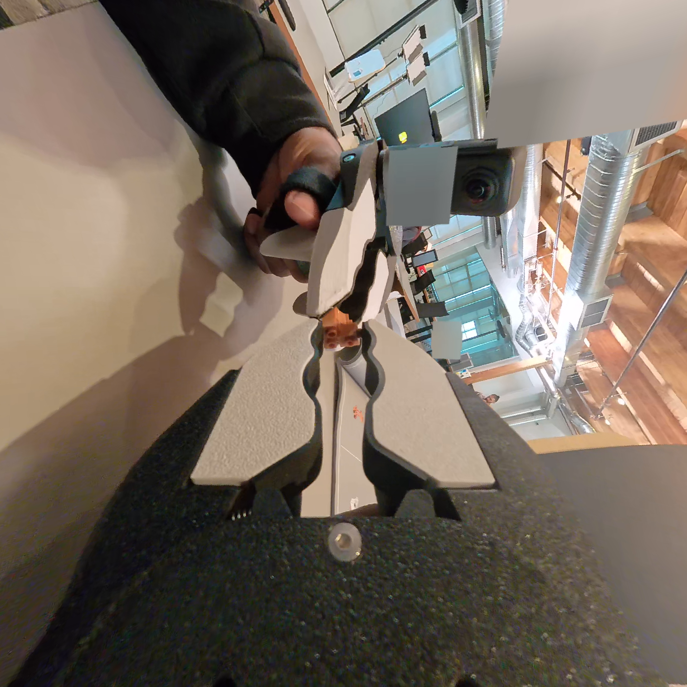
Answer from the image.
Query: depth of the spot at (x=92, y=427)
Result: Around 10.8 cm.
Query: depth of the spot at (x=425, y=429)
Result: Around 7.5 cm.
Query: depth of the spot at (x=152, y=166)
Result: Around 17.7 cm.
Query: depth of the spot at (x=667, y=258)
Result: Around 305.0 cm.
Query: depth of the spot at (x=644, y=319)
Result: Around 377.6 cm.
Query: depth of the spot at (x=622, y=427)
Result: Around 484.1 cm.
